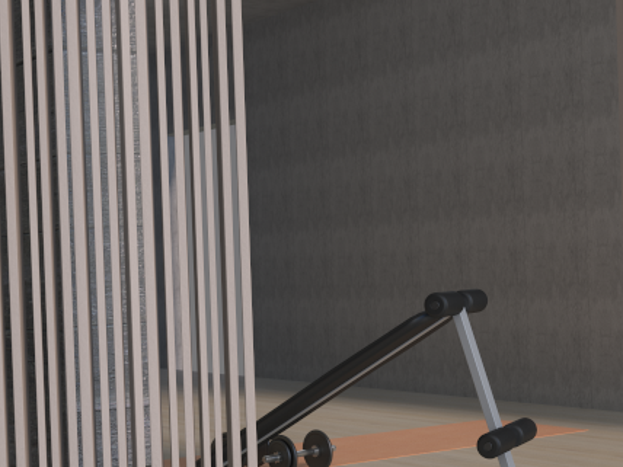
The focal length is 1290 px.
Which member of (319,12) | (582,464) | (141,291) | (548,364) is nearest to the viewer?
(141,291)

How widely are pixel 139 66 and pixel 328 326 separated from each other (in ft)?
24.0

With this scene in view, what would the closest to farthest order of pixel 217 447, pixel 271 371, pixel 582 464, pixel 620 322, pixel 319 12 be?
pixel 217 447 < pixel 582 464 < pixel 620 322 < pixel 319 12 < pixel 271 371

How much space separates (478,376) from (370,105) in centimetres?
479

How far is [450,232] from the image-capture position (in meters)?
8.16

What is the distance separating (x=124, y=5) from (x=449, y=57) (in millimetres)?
6262

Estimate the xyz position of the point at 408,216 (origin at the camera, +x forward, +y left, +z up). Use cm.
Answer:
(852, -64, 11)

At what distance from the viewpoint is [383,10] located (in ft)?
28.6

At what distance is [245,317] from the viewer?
215 cm

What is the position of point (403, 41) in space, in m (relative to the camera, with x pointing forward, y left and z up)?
(8.54, -0.61, 1.26)

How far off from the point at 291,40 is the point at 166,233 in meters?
7.71

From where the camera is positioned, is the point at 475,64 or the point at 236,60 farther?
the point at 475,64

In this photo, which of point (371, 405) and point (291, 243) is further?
point (291, 243)

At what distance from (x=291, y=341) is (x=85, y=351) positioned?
305 inches

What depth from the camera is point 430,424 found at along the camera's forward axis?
675 cm

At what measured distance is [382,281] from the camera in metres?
8.77

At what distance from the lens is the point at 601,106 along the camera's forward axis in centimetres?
709

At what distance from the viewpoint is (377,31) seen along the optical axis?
8.78 metres

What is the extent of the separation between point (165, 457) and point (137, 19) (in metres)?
4.05

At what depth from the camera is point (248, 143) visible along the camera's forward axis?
401 inches

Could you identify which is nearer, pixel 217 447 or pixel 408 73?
pixel 217 447

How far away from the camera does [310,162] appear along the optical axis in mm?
9470

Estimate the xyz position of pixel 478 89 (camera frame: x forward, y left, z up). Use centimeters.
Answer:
(793, -102, 88)
